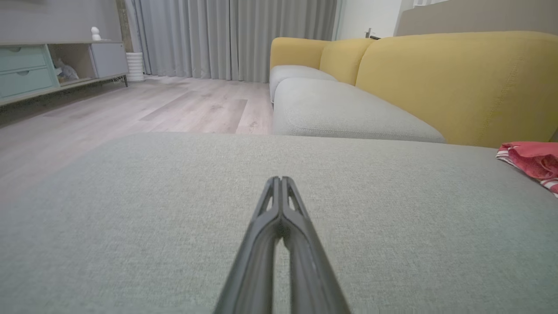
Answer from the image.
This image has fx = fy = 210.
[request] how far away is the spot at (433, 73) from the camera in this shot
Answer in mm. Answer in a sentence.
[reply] The depth is 841 mm.
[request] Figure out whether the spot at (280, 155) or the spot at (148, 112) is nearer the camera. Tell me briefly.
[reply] Going with the spot at (280, 155).
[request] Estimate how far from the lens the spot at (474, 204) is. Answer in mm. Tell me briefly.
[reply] Roughly 268 mm.
